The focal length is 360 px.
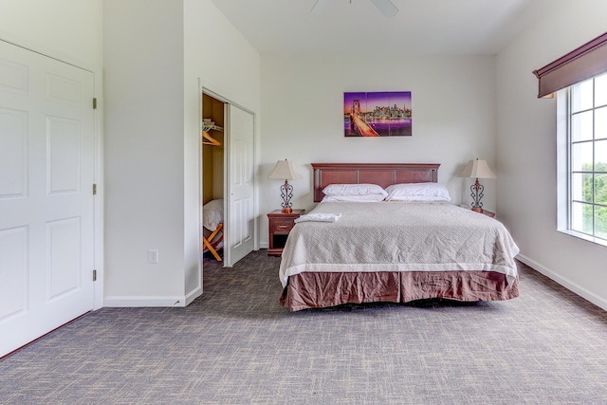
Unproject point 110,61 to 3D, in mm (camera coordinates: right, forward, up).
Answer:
(-1629, 3027, 1193)

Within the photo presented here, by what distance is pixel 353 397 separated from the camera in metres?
1.79

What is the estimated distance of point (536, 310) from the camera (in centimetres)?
289

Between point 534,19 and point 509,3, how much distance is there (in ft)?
1.92

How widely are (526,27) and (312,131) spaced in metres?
2.88

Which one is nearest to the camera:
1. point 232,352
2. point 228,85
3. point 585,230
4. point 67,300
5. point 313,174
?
point 232,352

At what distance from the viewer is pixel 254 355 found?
223 cm

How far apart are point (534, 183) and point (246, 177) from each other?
3504mm

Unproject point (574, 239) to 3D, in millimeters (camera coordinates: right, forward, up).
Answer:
(2515, 3332, -344)

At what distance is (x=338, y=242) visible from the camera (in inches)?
113

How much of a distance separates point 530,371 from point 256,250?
3.77 metres

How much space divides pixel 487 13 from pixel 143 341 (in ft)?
14.5

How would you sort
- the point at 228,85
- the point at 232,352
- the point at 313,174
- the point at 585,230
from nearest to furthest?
the point at 232,352, the point at 585,230, the point at 228,85, the point at 313,174

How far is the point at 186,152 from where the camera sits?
10.1 ft

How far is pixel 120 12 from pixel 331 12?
6.69ft

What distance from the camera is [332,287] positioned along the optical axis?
9.34 feet

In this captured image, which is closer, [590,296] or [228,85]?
[590,296]

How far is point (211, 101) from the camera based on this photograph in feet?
18.5

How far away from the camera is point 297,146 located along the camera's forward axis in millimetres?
5344

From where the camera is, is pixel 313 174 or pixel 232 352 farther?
pixel 313 174

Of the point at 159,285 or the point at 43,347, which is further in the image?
the point at 159,285

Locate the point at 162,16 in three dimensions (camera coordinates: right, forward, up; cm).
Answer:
(-118, 300, 155)

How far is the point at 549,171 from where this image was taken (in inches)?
148
